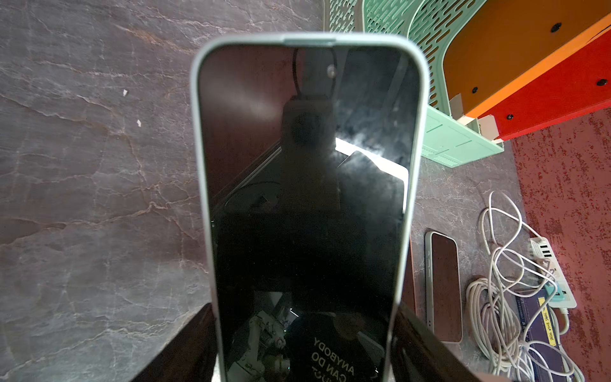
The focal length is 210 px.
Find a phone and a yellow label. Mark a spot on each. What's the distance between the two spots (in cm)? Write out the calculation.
Phone: pixel (289, 307), depth ≈ 8.3 cm
Yellow label: pixel (550, 338), depth ≈ 47.0 cm
Offset across the image ≈ 61.1 cm
Depth offset = 47.0 - 8.3 = 38.7 cm
Total distance = sqrt(offset across the image^2 + depth offset^2) = sqrt(61.1^2 + 38.7^2) = 72.3 cm
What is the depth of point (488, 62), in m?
0.286
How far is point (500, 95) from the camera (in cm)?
27.5
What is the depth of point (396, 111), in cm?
6.6
